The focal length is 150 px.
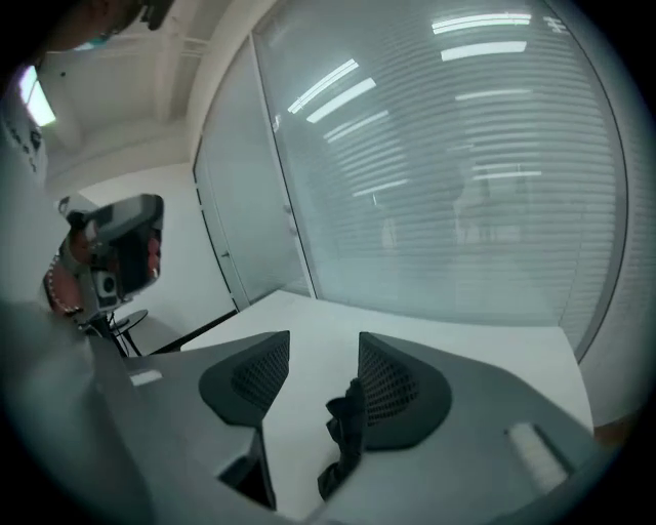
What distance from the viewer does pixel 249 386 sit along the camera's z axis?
5.5 centimetres

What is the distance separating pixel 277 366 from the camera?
79 millimetres

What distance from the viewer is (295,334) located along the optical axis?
45.0 centimetres

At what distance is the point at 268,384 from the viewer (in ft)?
0.23

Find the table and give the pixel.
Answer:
[482, 345]

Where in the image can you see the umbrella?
[343,438]

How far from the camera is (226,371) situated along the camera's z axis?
0.148ft
